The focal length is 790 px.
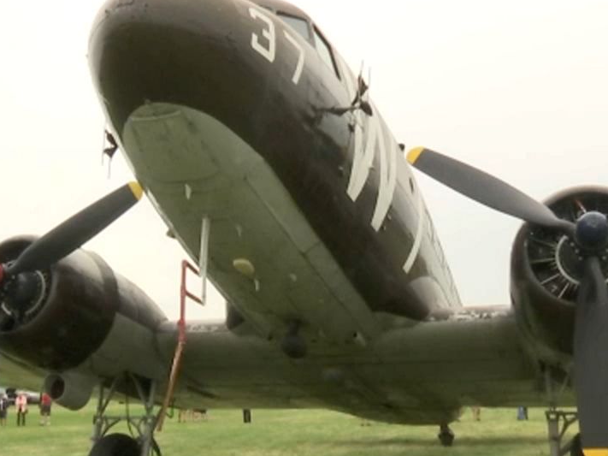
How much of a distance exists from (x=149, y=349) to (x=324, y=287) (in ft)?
10.6

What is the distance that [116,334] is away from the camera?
30.7ft

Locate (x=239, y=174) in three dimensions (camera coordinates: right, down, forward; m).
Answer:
(-0.52, -0.42, 6.31)

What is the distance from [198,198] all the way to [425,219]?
15.0 feet

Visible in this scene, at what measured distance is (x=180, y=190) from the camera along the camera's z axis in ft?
21.3

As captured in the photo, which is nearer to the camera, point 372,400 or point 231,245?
point 231,245

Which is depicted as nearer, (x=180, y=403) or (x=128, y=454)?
(x=128, y=454)

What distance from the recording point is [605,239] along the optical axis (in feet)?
22.1

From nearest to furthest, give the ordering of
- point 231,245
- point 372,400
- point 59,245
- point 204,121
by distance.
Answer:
point 204,121 → point 231,245 → point 59,245 → point 372,400

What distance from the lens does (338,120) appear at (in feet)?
22.9

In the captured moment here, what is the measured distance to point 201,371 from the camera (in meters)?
10.3

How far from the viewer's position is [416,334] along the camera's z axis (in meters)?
8.56

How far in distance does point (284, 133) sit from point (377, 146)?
185 cm

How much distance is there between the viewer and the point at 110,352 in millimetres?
9391

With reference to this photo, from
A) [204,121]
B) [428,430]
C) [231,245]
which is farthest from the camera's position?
[428,430]

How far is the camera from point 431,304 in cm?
912

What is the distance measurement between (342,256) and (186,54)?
8.93 ft

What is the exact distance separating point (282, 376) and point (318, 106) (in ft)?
14.4

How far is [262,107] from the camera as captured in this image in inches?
241

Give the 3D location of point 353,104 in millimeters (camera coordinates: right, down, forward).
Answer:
(453, -1129, 7315)

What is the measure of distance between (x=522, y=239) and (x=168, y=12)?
12.5ft

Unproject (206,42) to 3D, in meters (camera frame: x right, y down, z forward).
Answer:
(-0.69, -1.31, 5.60)

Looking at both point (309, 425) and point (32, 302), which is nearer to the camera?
point (32, 302)
